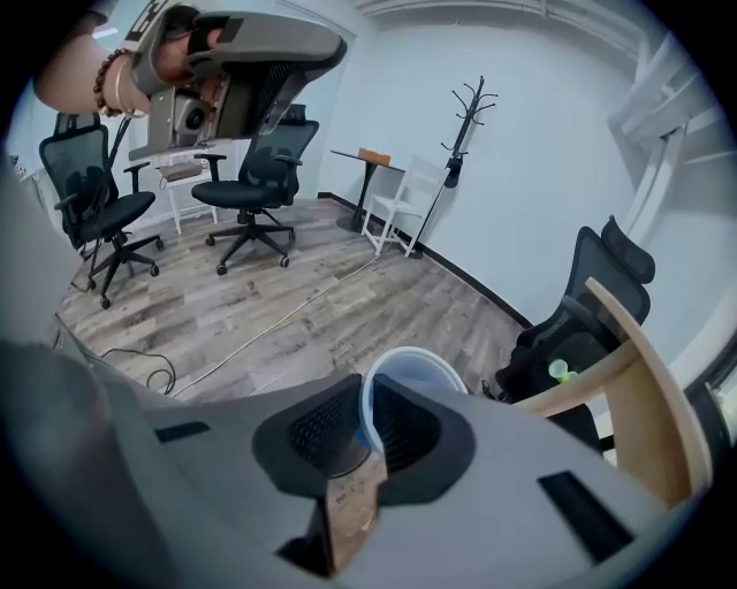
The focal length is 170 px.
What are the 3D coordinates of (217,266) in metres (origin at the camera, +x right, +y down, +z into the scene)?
(-0.893, -0.131, 0.831)

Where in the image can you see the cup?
(426, 366)

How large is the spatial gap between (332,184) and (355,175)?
0.464 meters

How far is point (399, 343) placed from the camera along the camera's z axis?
0.891 m

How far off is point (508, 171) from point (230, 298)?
2136 mm

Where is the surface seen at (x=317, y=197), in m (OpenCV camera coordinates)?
(-0.751, -1.345, 2.329)

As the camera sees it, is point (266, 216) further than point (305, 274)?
Yes

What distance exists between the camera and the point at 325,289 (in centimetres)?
102.7

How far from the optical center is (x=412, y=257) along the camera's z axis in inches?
66.91

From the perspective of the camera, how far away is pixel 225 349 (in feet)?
1.929

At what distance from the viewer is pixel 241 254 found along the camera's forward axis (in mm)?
1026

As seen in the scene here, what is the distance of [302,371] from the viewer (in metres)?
0.645

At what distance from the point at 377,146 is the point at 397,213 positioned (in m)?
0.794

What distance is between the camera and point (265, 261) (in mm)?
1045

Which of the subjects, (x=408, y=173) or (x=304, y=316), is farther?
(x=408, y=173)

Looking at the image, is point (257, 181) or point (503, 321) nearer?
point (257, 181)

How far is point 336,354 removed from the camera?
0.748 metres

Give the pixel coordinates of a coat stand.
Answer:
[470,111]

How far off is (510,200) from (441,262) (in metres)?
0.888
